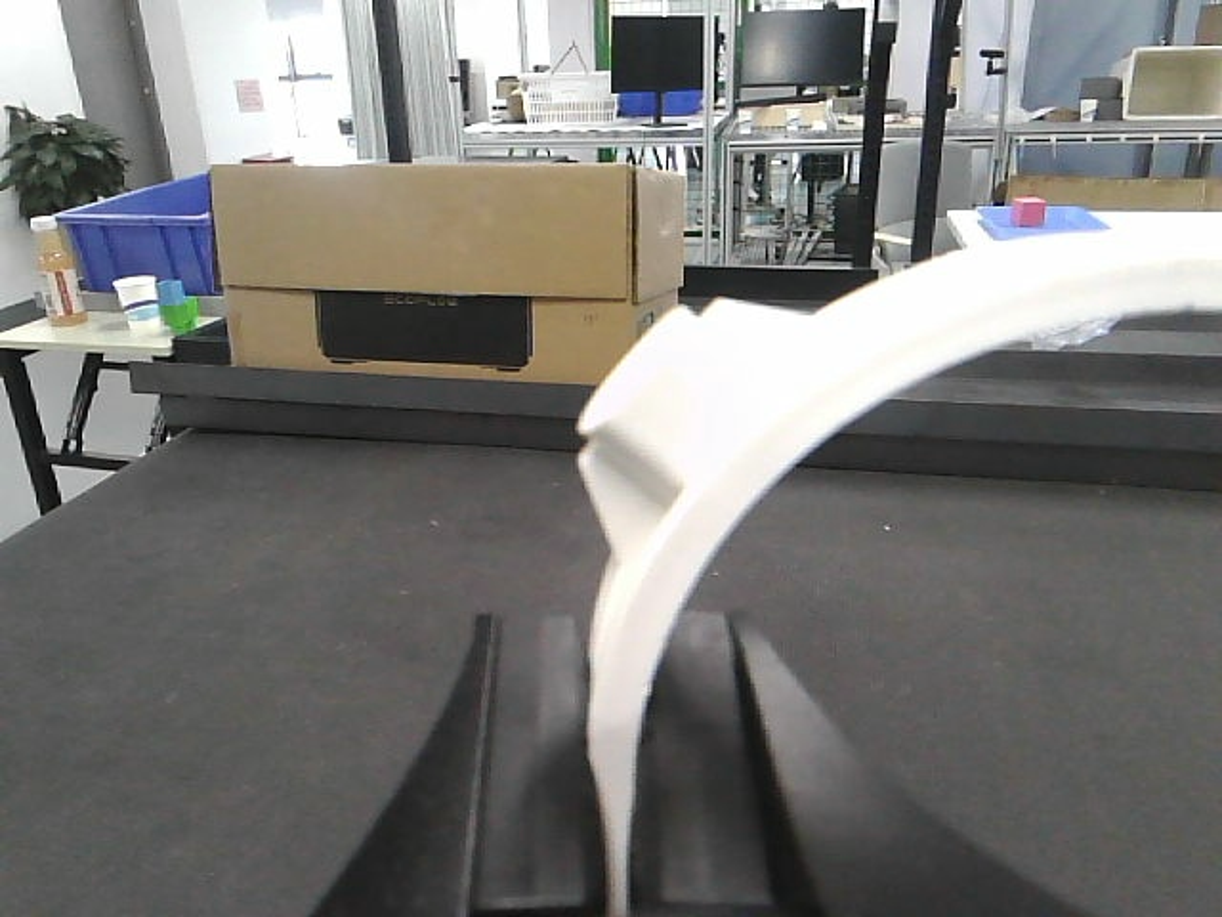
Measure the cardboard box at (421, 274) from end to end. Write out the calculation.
Physical size ≈ 50.1 cm
Endpoints: (222, 274), (682, 274)
Apparent size = 682 − 222 = 460 px
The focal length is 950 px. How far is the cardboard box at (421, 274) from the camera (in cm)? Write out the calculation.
Depth = focal length × physical size / apparent size = 950 × 50.1 / 460 = 103.5 cm
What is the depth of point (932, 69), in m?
1.68
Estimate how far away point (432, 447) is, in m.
1.02
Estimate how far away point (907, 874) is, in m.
0.07
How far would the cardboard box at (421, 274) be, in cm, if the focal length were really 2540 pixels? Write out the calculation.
Depth = focal length × physical size / apparent size = 2540 × 50.1 / 460 = 276.6 cm
